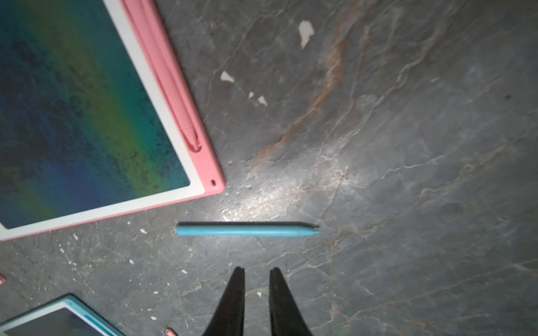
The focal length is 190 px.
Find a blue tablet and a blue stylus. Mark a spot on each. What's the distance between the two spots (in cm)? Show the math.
Blue tablet: pixel (64, 317), depth: about 27.4 cm
Blue stylus: pixel (183, 230), depth: about 16.4 cm
Offset in the image plane: about 26.7 cm
Depth offset = 27.4 - 16.4 = 11.0 cm
Total distance = sqrt(offset in the image plane^2 + depth offset^2) = sqrt(26.7^2 + 11.0^2) = 28.9 cm
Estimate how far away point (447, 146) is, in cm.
10.9
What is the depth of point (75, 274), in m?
0.227
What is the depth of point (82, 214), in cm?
17.5
